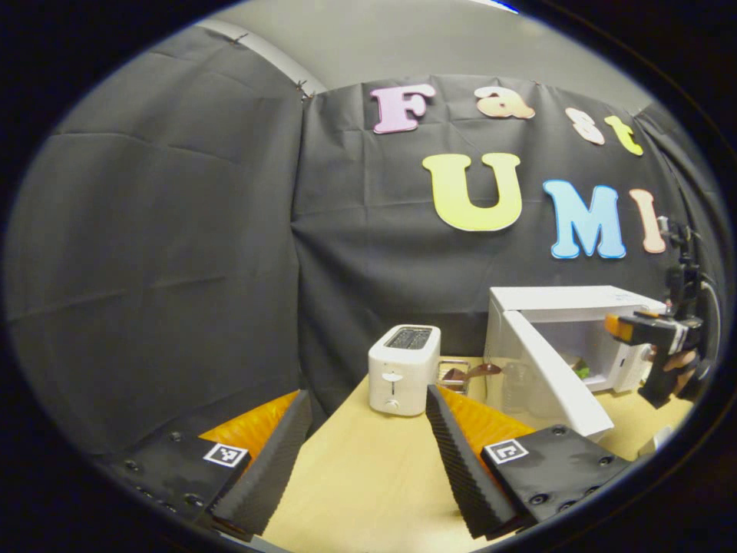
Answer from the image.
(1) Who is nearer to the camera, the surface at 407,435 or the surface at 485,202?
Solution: The surface at 407,435.
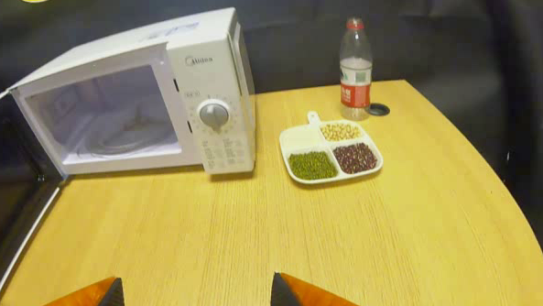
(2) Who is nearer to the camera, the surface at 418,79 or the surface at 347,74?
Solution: The surface at 347,74.
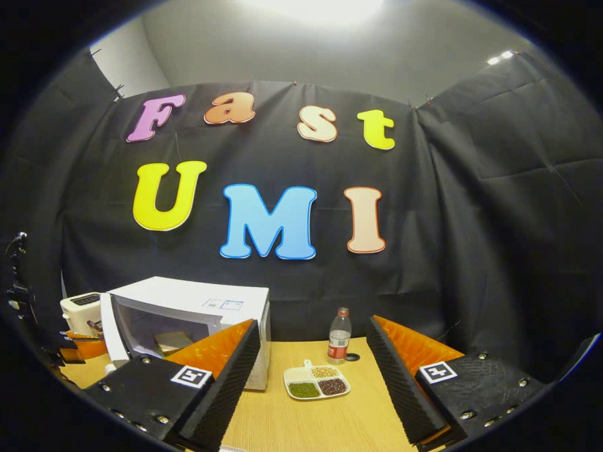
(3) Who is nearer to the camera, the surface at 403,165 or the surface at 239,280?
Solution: The surface at 239,280.
